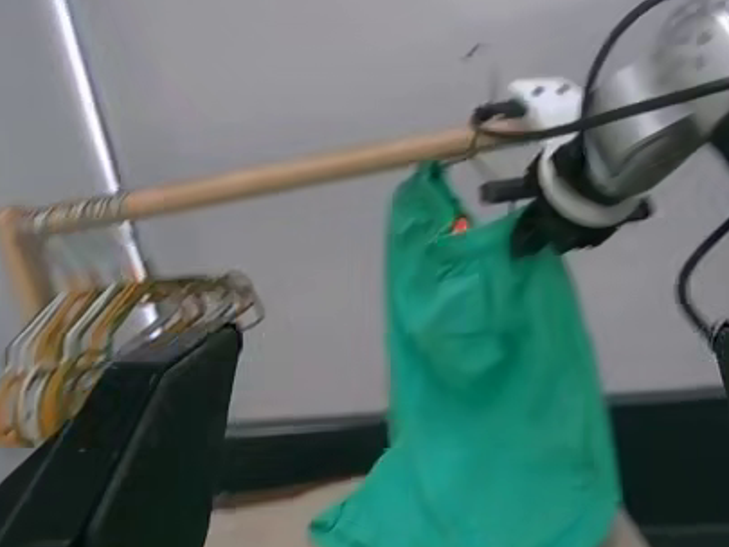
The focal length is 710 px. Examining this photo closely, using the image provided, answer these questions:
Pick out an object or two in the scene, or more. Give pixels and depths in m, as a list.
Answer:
- teal-green shorts (490, 430): 0.563 m

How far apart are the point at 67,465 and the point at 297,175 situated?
605mm

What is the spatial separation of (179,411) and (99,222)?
2.062 ft

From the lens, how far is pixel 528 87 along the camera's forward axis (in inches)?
19.03

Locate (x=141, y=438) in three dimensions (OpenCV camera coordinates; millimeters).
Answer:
(-22, 16, 69)

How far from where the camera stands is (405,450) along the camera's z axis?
600 mm

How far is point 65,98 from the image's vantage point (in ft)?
3.952

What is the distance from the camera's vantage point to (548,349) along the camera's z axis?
1.729ft

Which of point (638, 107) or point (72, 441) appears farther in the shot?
point (638, 107)

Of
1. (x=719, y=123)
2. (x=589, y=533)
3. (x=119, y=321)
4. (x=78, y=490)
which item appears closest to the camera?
(x=78, y=490)

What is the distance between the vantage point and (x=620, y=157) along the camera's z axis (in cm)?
38.8

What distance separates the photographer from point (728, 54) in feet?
1.140

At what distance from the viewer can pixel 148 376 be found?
0.253 feet

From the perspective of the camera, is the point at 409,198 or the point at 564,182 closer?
the point at 564,182

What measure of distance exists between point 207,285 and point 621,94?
49.3 centimetres

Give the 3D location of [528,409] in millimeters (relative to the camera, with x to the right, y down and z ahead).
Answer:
(128, 107, 545)

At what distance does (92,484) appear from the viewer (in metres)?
0.064

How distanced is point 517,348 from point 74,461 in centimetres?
49.6
